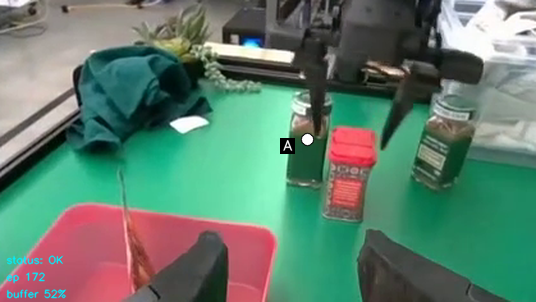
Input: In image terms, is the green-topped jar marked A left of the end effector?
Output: no
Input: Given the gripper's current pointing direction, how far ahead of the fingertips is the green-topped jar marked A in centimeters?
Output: approx. 37.0 cm
